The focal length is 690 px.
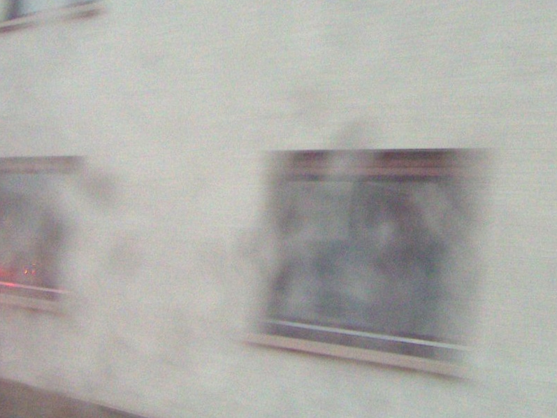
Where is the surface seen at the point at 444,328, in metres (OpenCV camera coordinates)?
(1.21, 0.83, 4.96)

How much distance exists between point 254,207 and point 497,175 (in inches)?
71.6

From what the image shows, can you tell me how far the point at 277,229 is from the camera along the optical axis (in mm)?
5352

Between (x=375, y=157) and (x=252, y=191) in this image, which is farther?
(x=252, y=191)

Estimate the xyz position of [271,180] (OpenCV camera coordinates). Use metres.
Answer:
(-0.05, -0.20, 5.30)

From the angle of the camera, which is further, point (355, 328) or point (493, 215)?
point (355, 328)

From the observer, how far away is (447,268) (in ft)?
16.6

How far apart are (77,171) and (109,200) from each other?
60 cm

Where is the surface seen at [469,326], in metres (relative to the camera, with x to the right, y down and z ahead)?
(1.22, 0.72, 4.33)

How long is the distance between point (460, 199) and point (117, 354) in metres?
3.09

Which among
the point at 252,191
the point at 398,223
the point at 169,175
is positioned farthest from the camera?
the point at 169,175

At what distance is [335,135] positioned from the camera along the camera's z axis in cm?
506

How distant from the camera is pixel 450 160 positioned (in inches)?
183

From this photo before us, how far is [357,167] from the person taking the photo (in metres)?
5.02

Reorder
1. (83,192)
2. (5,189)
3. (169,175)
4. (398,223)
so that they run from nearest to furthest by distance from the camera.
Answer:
(398,223), (169,175), (83,192), (5,189)

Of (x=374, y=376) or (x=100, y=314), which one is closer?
(x=374, y=376)

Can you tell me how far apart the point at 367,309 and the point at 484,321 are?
1.19 meters

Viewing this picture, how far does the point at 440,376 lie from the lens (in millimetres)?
4322

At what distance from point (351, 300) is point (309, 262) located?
523mm

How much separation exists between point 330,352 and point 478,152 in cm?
161

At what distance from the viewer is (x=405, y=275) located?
493 cm

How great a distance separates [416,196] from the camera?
501cm

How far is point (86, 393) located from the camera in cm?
600
